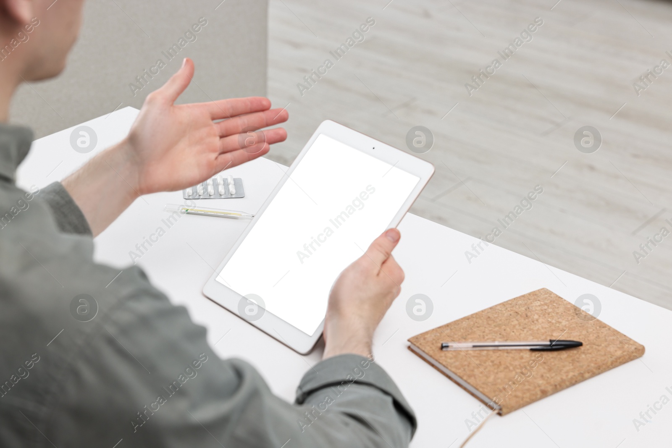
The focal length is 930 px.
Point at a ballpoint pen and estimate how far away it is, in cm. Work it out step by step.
Location: (513, 344)
Endpoints: (441, 346), (582, 343)
Apparent size = sqrt((582 - 441)**2 + (346 - 343)**2) = 141 px
Actual size ~ 13.4 cm
Distance = focal length * actual size / apparent size = 930 * 13.4 / 141 = 88.4 cm
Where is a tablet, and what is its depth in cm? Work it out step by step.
Location: (316, 231)
Endpoints: (243, 318), (386, 144)
Apparent size = sqrt((386 - 243)**2 + (318 - 144)**2) = 225 px
Actual size ~ 23.2 cm
Distance = focal length * actual size / apparent size = 930 * 23.2 / 225 = 95.9 cm
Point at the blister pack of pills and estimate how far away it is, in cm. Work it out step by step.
Location: (216, 189)
Endpoints: (182, 192), (242, 185)
Apparent size = sqrt((242 - 182)**2 + (192 - 185)**2) = 60 px
Actual size ~ 7.1 cm
Distance = focal length * actual size / apparent size = 930 * 7.1 / 60 = 110.0 cm
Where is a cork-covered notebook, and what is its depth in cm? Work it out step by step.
Location: (526, 367)
Endpoints: (413, 350), (640, 344)
Apparent size = sqrt((640 - 413)**2 + (350 - 344)**2) = 227 px
Actual size ~ 21.6 cm
Distance = focal length * actual size / apparent size = 930 * 21.6 / 227 = 88.5 cm
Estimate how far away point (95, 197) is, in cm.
96.4
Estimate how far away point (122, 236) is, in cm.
101.3
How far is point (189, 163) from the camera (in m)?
1.02
